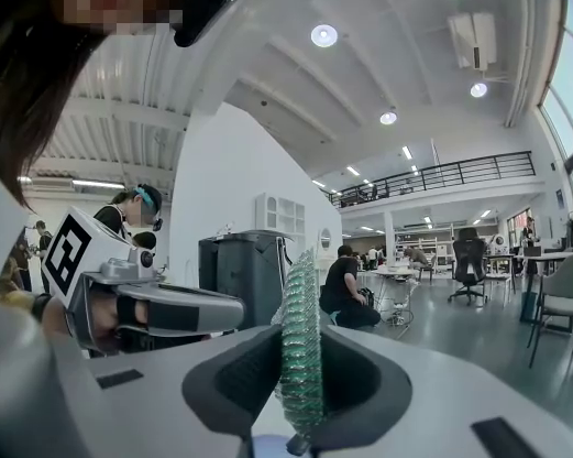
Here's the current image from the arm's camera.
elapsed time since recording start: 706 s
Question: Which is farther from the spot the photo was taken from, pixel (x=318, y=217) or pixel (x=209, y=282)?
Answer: Pixel (x=318, y=217)

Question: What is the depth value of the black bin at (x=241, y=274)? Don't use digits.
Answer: One hundred twenty-one centimetres

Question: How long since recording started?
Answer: 706 s

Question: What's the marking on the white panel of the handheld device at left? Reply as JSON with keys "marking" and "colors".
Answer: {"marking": "square fiducial marker", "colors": ["black", "white"]}

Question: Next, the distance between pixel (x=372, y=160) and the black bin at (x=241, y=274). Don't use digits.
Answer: Seven hundred nine centimetres

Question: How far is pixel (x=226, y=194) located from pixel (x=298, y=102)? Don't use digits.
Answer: Four hundred fifty-one centimetres

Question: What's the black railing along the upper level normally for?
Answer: Keeping people from falling off

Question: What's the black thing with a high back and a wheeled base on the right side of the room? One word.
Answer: Chair

